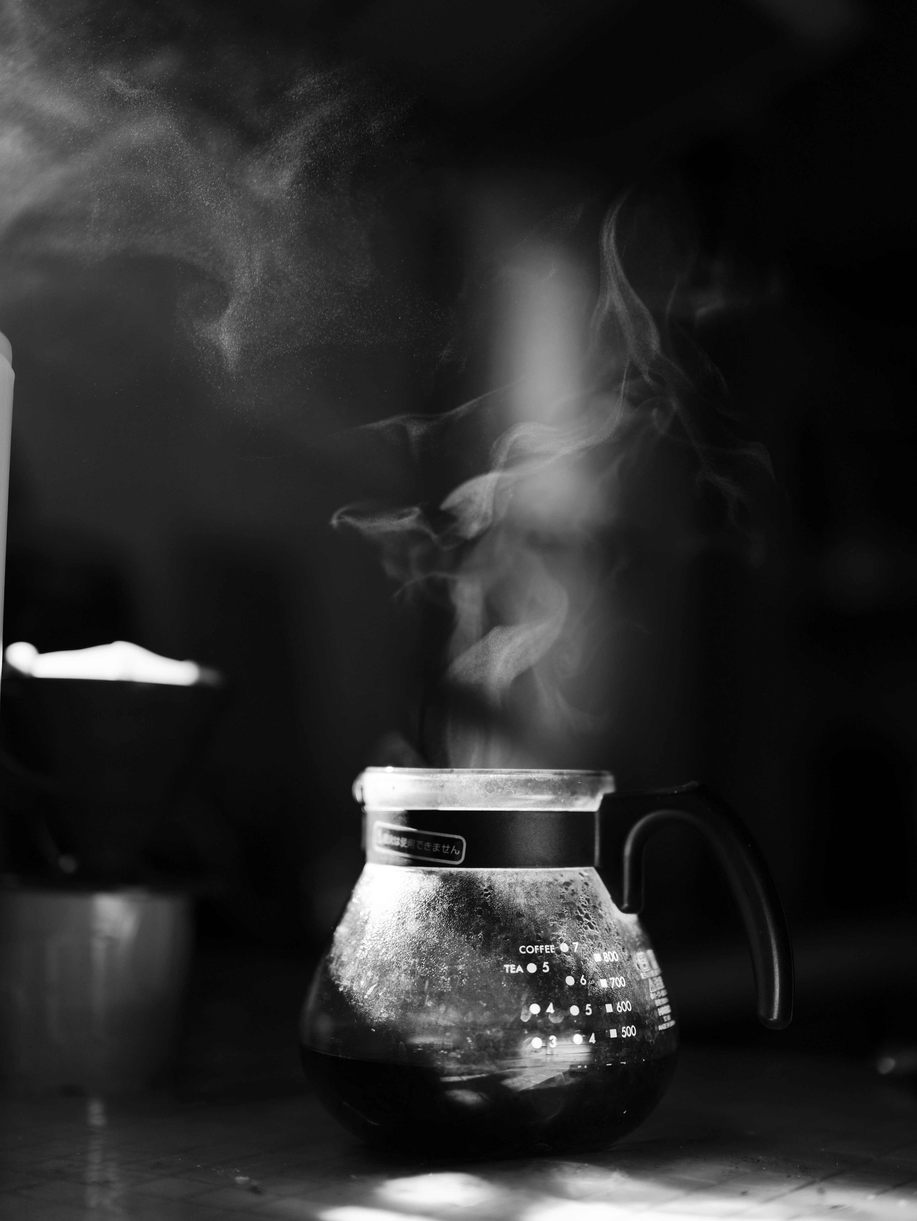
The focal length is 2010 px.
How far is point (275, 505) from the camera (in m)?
1.085
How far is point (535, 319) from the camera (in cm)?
104.2
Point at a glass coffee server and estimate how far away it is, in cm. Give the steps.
Position in the image: (513, 962)
Edge pixels: (315, 1083), (740, 823)
Apparent span = √((740 - 315)² + (1083 - 823)²) = 498 px
True span ≈ 18.4 cm
Distance = focal length · true span / apparent span = 2010 · 18.4 / 498 = 74.3 cm
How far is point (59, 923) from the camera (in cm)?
89.8
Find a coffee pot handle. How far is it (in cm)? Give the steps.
Position in the image: (735, 862)
Edge pixels: (628, 794), (791, 1016)
Apparent span = √((791 - 628)² + (1016 - 794)²) = 275 px
True span ≈ 10.4 cm
Distance = focal length · true span / apparent span = 2010 · 10.4 / 275 = 76.0 cm
